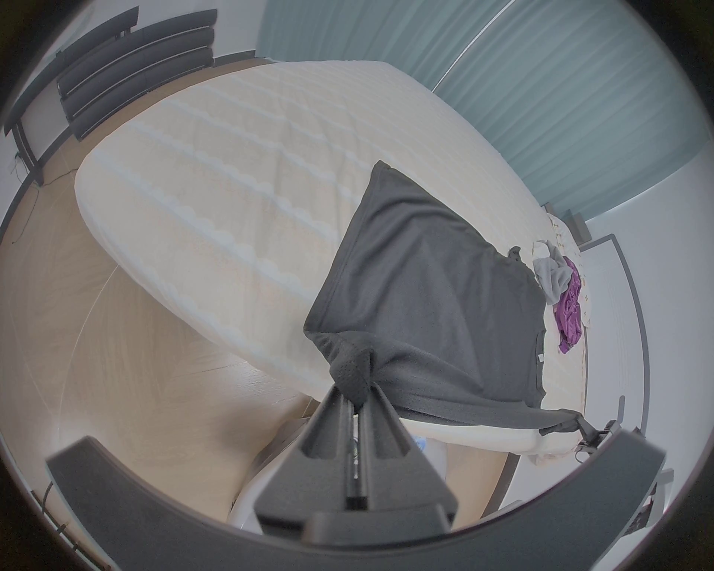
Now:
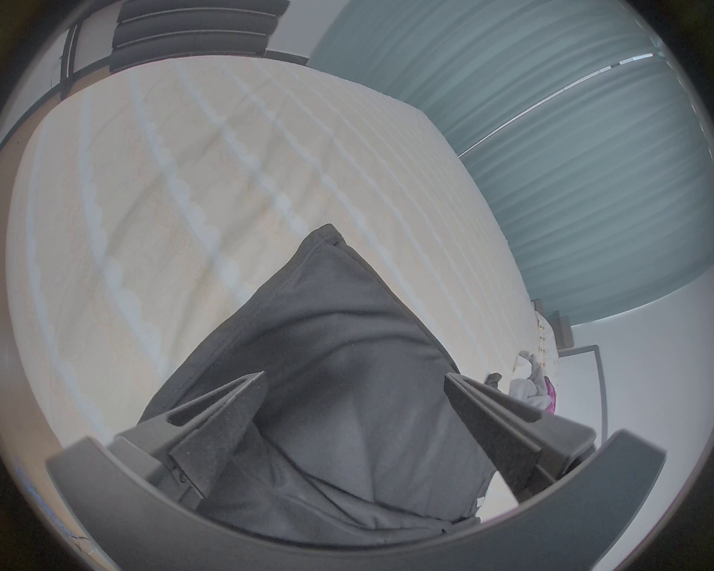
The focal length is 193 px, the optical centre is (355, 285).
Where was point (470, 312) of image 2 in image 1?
[480, 205]
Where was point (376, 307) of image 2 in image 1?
[421, 198]
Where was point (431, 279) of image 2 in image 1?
[445, 184]
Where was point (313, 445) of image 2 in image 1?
[420, 269]
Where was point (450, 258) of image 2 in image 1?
[453, 171]
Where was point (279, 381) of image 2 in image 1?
[392, 235]
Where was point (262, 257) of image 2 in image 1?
[357, 182]
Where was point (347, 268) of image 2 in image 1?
[399, 180]
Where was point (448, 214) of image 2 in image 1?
[441, 142]
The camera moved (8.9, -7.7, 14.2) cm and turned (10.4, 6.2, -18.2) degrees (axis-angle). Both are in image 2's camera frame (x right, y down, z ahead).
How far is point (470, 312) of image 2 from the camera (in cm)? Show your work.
Same point in image 1: (480, 205)
Lens distortion: too large to triangulate
Depth ≈ 34.6 cm
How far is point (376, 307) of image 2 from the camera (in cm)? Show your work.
Same point in image 1: (421, 198)
Lens distortion: too large to triangulate
Depth ≈ 19.3 cm
